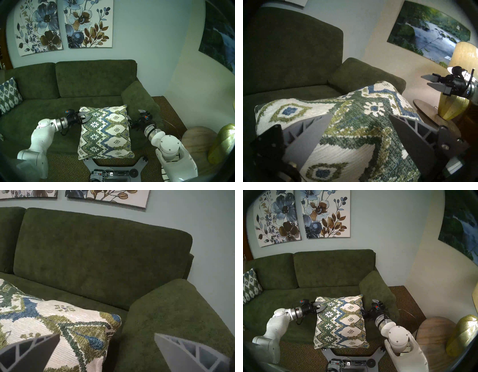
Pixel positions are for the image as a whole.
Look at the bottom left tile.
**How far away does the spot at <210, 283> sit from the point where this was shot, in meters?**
1.025 m

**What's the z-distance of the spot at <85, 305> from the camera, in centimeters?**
67.1 cm

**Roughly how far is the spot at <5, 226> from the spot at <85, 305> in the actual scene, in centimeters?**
75.4 cm

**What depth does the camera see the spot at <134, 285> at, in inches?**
26.6 in

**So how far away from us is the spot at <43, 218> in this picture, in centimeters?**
77.3 cm

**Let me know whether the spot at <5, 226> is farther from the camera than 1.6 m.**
no

